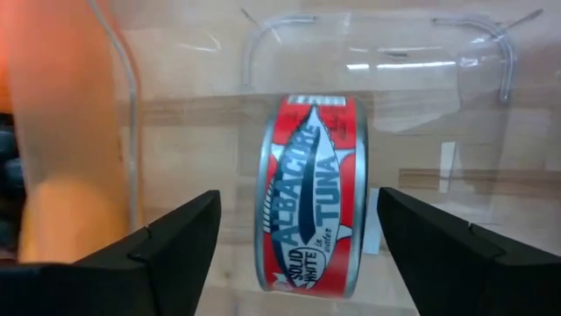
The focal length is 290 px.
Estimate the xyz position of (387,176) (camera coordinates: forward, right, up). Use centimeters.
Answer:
(16.6, 6.3, -1.1)

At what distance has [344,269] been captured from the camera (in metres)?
0.093

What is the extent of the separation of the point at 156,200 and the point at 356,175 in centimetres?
16.3

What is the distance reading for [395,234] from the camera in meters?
0.094

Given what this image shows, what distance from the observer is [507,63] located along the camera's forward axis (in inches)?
5.69

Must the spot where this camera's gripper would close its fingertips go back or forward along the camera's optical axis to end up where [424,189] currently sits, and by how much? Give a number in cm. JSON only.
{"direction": "forward", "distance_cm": 5.3}

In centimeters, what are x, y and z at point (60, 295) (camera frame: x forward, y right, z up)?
(3.7, -2.9, -1.8)

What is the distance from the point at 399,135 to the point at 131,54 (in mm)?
180

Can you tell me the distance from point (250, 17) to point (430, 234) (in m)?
0.153

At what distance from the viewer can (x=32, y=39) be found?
147 millimetres

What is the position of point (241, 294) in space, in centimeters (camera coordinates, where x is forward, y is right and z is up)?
(19.9, -2.7, -9.5)

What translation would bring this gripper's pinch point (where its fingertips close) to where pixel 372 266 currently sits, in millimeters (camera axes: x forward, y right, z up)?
(67, 47, -48)

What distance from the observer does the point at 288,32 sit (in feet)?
0.547

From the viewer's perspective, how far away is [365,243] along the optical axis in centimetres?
17.4

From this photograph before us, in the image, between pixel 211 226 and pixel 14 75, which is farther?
pixel 14 75

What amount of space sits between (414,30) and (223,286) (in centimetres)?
20.1

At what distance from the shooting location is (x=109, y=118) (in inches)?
7.40

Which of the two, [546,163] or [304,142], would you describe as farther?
[546,163]

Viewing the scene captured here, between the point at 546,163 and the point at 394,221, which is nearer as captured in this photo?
the point at 394,221

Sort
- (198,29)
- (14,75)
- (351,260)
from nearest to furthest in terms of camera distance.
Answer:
(351,260), (14,75), (198,29)

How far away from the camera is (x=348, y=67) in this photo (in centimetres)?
16.2

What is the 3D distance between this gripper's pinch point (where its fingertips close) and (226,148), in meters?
0.093

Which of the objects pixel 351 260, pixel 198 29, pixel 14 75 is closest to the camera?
pixel 351 260

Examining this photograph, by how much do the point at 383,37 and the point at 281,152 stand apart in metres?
0.107

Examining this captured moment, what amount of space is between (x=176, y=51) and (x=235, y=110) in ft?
0.181

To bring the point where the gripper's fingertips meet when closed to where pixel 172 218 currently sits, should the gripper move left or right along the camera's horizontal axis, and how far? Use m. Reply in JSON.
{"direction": "left", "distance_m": 0.040}

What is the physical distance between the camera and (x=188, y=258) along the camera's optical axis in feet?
0.250
